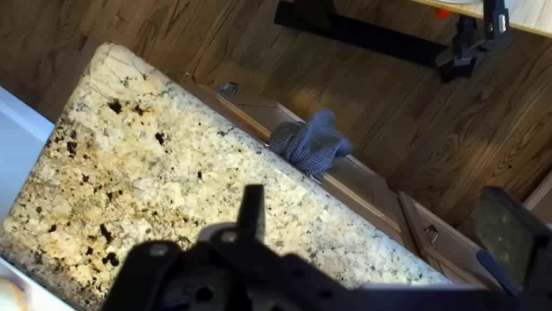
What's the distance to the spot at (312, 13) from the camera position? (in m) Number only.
1.1

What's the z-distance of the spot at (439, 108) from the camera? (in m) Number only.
1.4

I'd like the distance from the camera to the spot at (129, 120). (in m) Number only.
0.6

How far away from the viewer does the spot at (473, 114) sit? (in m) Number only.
1.3

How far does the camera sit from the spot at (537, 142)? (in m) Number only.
1.3

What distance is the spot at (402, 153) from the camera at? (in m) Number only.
1.4

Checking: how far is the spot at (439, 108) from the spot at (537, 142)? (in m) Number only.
0.3

